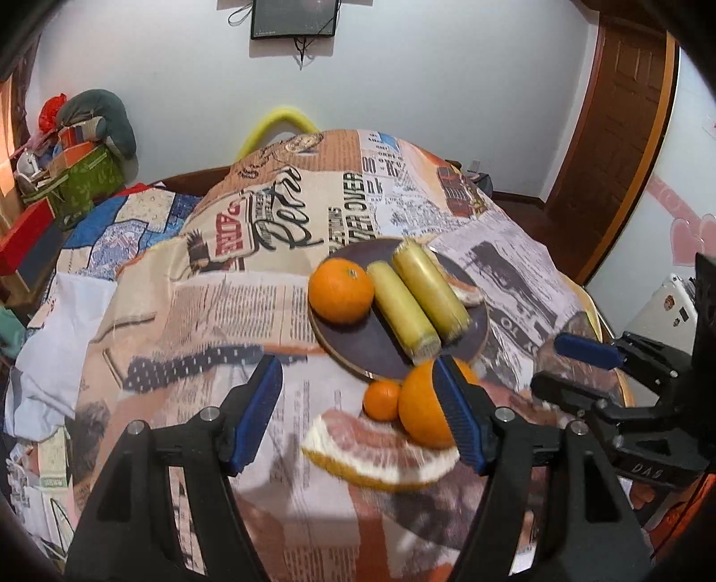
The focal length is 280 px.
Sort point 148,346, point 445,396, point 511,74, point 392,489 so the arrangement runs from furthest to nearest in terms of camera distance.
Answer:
point 511,74
point 148,346
point 392,489
point 445,396

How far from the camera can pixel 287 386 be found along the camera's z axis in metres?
0.212

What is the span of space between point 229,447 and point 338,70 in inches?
60.27

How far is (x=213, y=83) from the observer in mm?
942

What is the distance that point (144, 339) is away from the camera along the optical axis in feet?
0.778

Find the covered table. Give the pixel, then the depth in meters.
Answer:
[188,323], 0.252 meters

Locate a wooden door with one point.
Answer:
(617,148)

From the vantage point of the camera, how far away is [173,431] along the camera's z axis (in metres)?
0.061

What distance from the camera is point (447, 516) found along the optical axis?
0.143 m

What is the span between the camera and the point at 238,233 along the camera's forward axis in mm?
356

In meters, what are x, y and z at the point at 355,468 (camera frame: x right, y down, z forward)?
(-0.002, 0.121, 0.157)

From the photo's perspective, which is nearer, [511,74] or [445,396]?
[445,396]

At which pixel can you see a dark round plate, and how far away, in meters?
(358, 353), 0.242 meters

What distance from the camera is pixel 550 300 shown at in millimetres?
354

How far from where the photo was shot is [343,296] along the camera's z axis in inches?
9.57

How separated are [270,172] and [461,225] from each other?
1.392 ft

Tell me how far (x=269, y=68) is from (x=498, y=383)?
4.939 feet

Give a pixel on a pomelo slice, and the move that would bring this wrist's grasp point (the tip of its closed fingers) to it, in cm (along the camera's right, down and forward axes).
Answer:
[381, 456], offset (1.6, 8.2, 3.6)

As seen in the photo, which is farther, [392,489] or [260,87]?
[260,87]

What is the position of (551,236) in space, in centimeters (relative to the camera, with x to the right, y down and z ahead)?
(147.0, -40.0, 171.1)

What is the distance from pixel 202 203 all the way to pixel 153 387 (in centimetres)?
49.1
